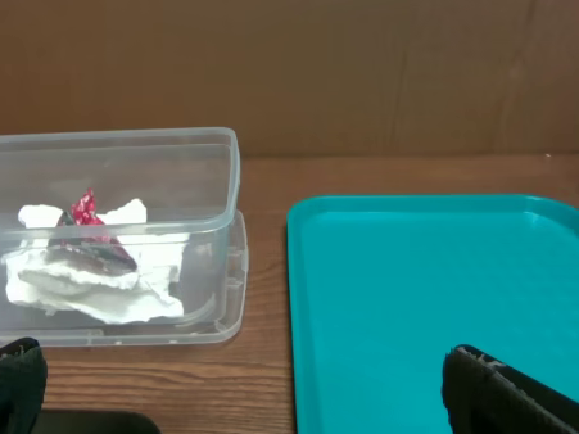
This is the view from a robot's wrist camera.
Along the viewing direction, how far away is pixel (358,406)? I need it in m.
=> 0.271 meters.
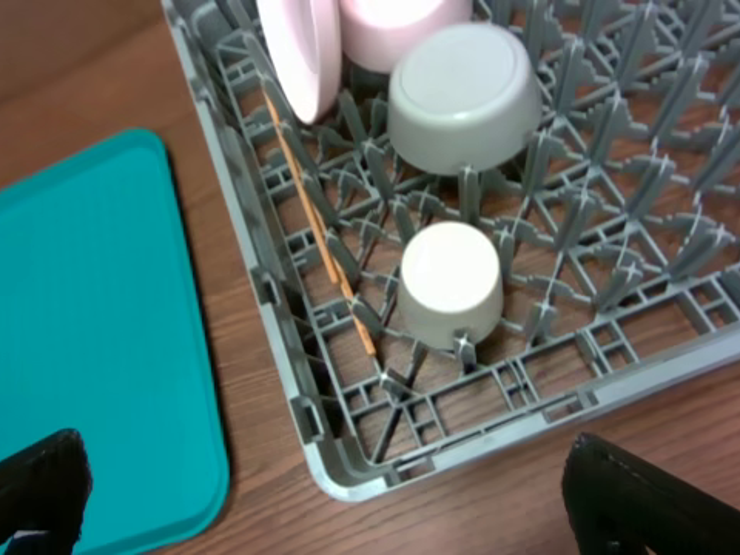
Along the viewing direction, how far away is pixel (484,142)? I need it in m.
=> 0.356 meters.
